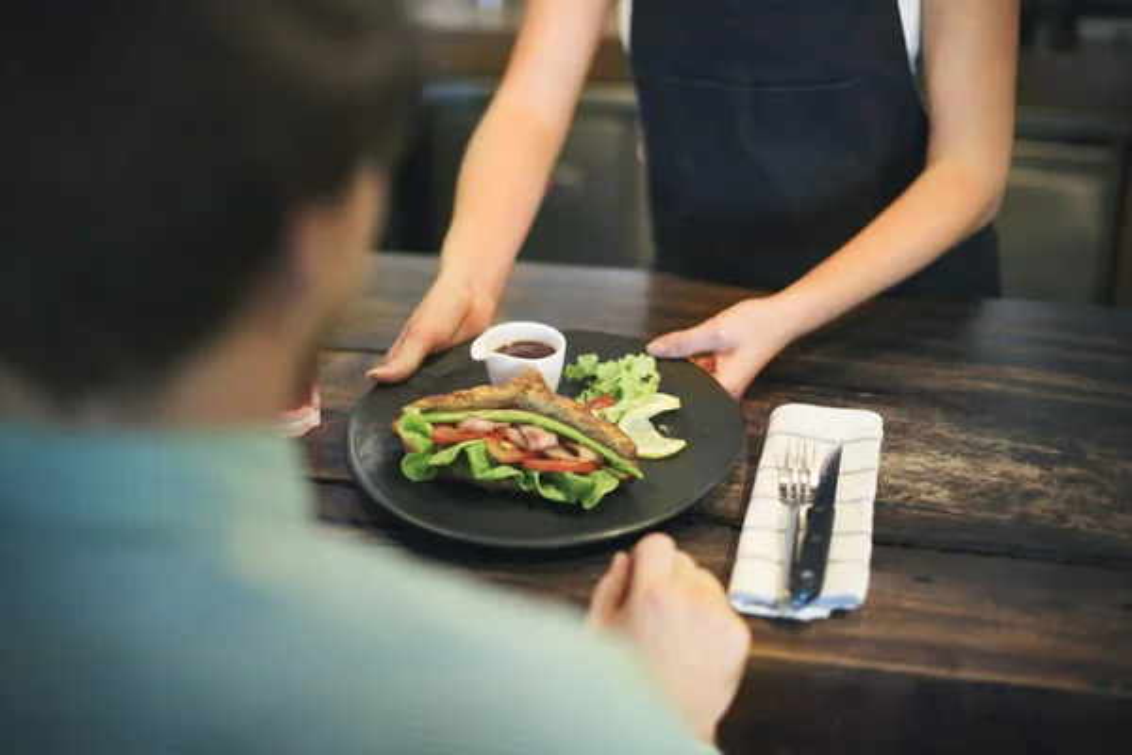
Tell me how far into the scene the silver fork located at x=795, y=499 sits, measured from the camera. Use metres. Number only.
1.424

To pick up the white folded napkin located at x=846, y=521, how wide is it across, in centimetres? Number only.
8.6

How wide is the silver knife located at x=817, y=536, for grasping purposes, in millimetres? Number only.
18

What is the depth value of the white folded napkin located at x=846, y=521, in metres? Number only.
1.404

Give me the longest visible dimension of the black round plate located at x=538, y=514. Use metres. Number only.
0.279

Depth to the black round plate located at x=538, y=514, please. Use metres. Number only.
1.403

